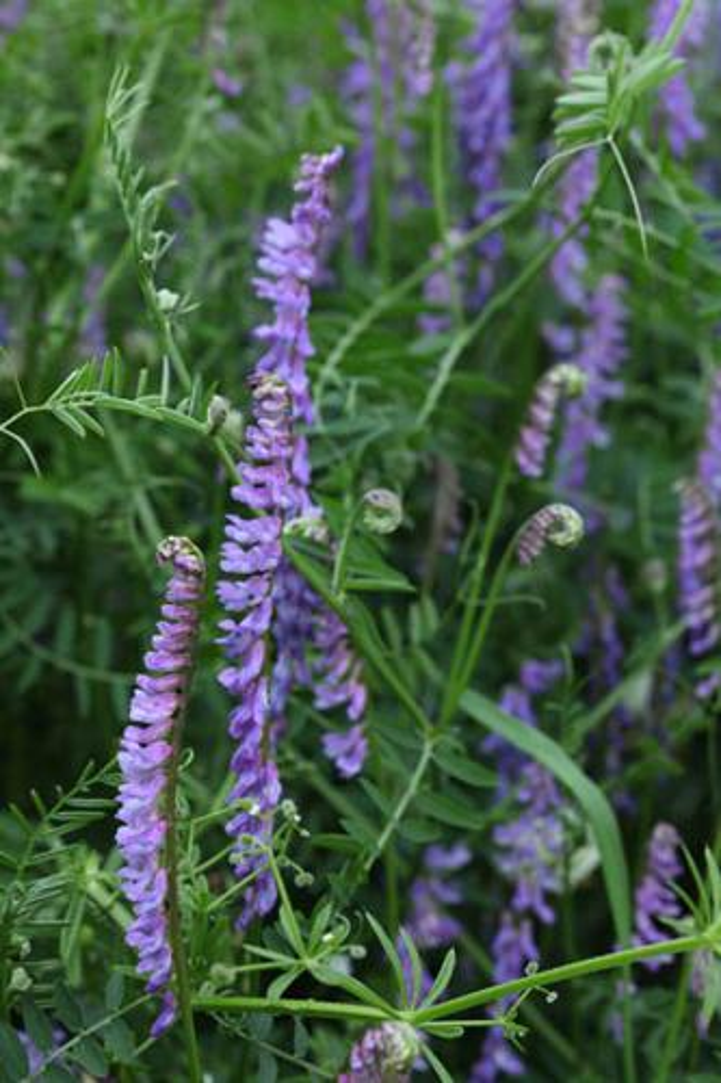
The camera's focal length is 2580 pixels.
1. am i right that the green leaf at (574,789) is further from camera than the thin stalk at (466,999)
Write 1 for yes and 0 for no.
1
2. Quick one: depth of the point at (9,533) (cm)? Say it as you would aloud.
Sixty-nine centimetres.
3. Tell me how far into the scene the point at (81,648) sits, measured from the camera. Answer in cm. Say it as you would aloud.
Sixty-eight centimetres.
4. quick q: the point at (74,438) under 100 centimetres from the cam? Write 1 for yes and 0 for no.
1
